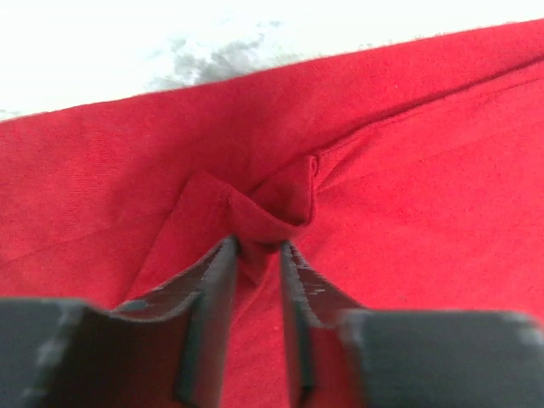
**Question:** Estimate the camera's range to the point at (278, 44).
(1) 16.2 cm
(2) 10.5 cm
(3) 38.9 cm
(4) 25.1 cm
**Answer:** (1) 16.2 cm

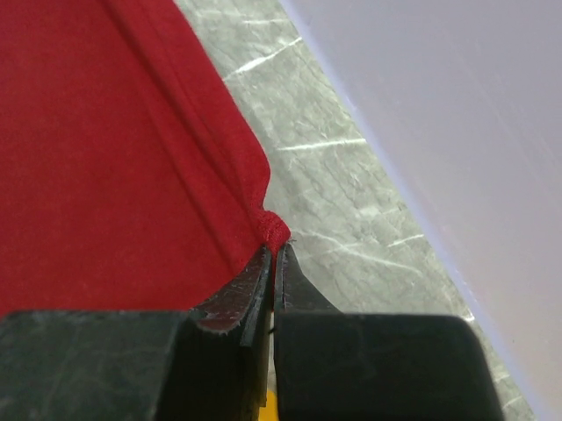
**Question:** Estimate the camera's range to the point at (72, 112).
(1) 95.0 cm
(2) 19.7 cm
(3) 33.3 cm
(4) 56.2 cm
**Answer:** (2) 19.7 cm

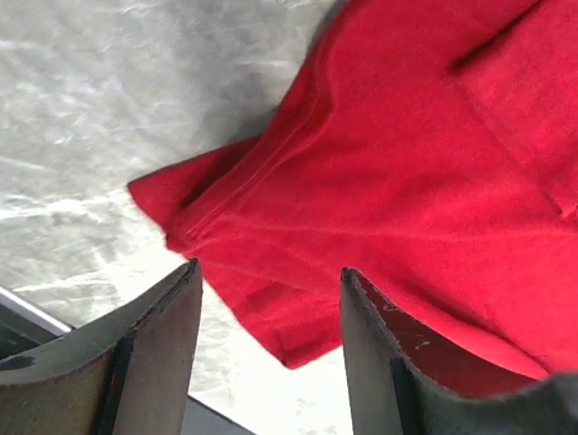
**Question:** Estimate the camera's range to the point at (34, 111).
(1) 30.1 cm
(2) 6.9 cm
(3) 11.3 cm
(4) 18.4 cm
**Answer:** (4) 18.4 cm

